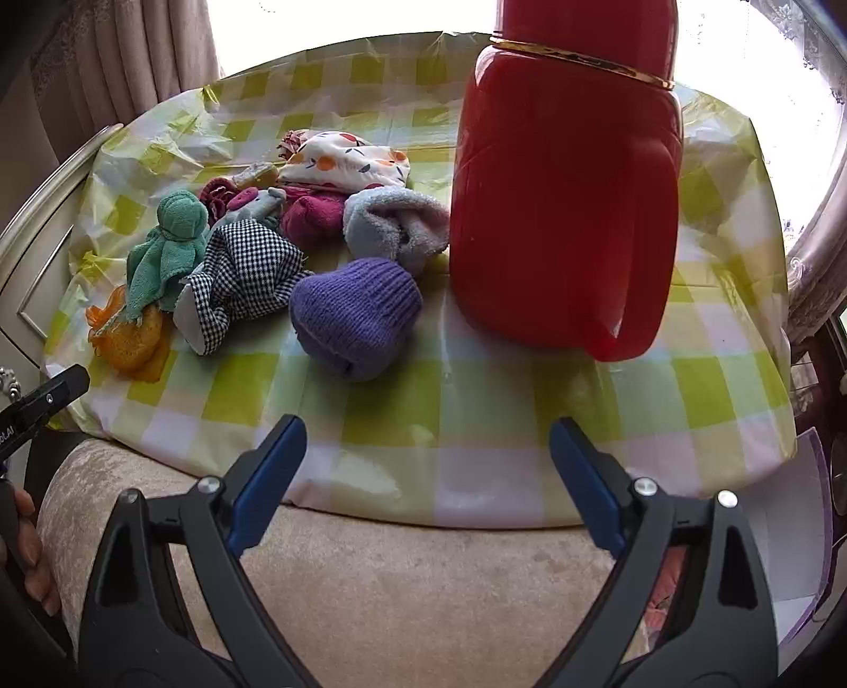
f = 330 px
Prompt: When pixel columns are numbered from the left, which object has the smaller column index, the purple knit roll near (354, 316) or the tall red thermos jug near (569, 154)?
(1) the purple knit roll
(2) the tall red thermos jug
Response: 1

Prompt: Would the purple knit roll near (354, 316) need a longer hook than the tall red thermos jug near (569, 154) to pull it in to the camera?
(1) no
(2) yes
Response: 2

Prompt: If the tall red thermos jug near (569, 154) and the purple knit roll near (354, 316) swapped places, would the tall red thermos jug near (569, 154) end up farther left in the picture?
(1) no
(2) yes
Response: 2

Prompt: Viewed upside down, would the tall red thermos jug near (569, 154) look lower in the photo than the purple knit roll near (354, 316)?
(1) yes
(2) no
Response: 1

Prompt: Picture a shutter sliding up over the image from the bottom. Which gets covered first: the tall red thermos jug near (569, 154) or the purple knit roll near (354, 316)?
(1) the purple knit roll
(2) the tall red thermos jug
Response: 1

